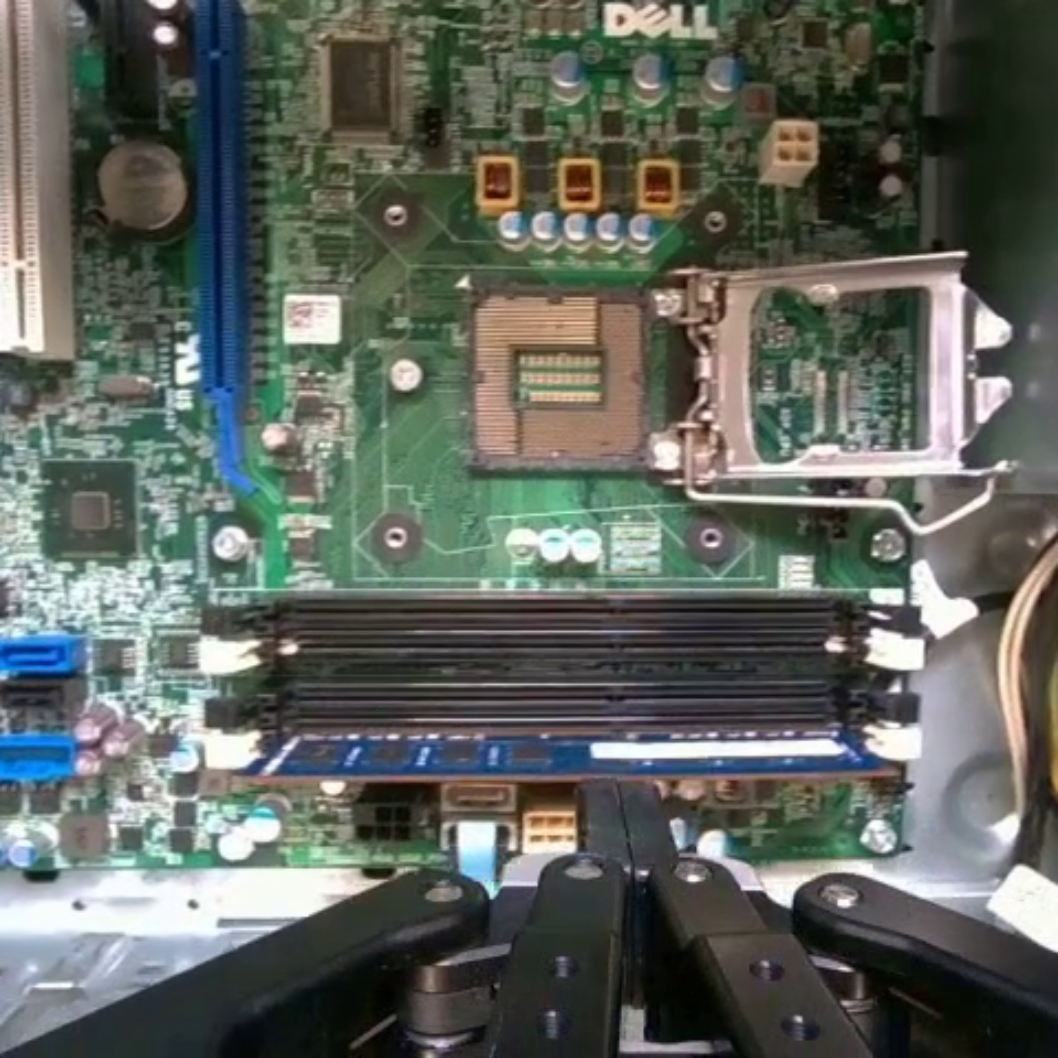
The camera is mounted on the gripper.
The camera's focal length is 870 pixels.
Measured across, the open CPU socket comes to 4.0 centimetres.
The real-world distance between the ram at (556, 754) and the green motherboard at (402, 532) is approximately 6.3 centimetres.
The camera sees the ram at a depth of 18.9 centimetres.
The green motherboard sits 20.6 centimetres from the camera.
